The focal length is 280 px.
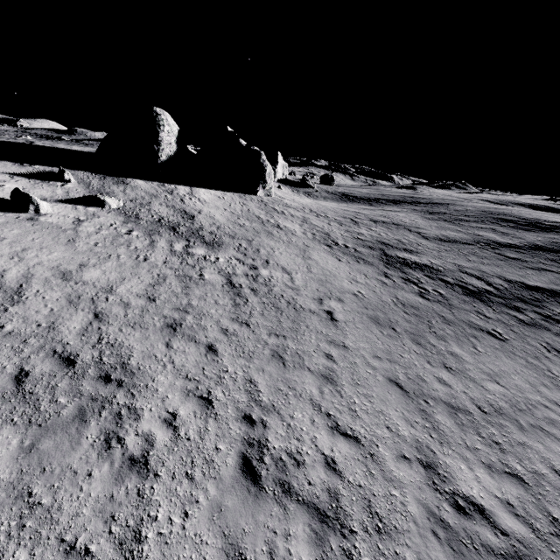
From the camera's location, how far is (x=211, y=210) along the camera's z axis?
26250mm

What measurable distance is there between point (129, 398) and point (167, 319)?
379 cm

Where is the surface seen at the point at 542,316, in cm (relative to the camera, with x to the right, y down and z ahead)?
(1524, 211, 1628)

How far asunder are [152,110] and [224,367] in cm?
2901

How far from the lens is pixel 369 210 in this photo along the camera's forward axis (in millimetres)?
52219

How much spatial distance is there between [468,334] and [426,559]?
35.2 feet

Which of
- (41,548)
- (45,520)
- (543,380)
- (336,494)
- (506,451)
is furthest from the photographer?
(543,380)

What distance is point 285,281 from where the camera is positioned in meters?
16.2

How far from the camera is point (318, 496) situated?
6.05 m

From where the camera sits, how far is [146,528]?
505cm

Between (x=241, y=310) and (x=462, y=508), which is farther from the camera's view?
(x=241, y=310)

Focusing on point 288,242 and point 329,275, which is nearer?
point 329,275

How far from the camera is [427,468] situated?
703cm

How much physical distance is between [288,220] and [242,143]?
535 inches

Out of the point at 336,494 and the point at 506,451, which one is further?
the point at 506,451

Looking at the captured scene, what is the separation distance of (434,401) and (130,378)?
9491 mm

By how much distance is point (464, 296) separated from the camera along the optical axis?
17828 millimetres

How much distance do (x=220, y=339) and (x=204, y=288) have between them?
157 inches

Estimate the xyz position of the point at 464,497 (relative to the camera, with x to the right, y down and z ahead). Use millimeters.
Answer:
(4276, 5048, 6500)

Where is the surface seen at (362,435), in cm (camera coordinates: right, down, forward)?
(226, 424, 764)

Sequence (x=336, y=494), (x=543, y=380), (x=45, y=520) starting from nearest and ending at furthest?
(x=45, y=520) < (x=336, y=494) < (x=543, y=380)

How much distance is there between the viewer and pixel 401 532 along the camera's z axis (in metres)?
5.69

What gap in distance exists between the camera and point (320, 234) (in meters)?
26.8
